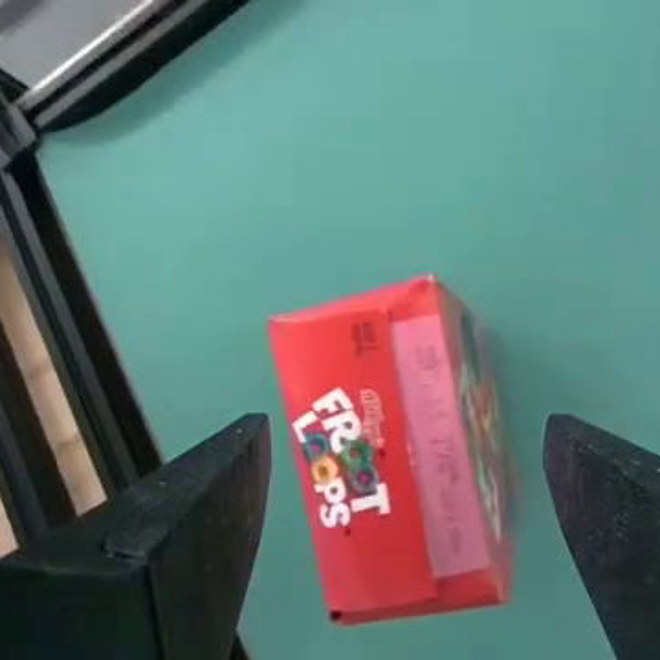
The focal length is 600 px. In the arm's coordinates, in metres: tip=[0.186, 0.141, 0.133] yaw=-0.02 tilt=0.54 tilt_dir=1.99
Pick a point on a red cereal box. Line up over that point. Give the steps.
Red cereal box: pixel (395, 450)
Where the gripper would land: (428, 435)
Offset right in the image ≈ -0.008 m
Offset up in the image ≈ -0.003 m
Image right, in the arm's axes = (cos(yaw), sin(yaw)) = (cos(-0.02), sin(-0.02)) = (1.000, -0.020)
Image up, in the arm's axes = (-sin(yaw), cos(yaw)) = (0.020, 1.000)
Move = offset right × image right + offset up × image up = -0.008 × (1.000, -0.020) + (-0.003) × (0.020, 1.000) = (-0.008, -0.003) m
Target = tip + move = (0.186, 0.141) + (-0.008, -0.003) = (0.178, 0.138) m
Length of the move = √((-0.008)² + (-0.003)²) = 0.009 m
Lined up already (within 0.02 m)? 0.009 < 0.02, so yes
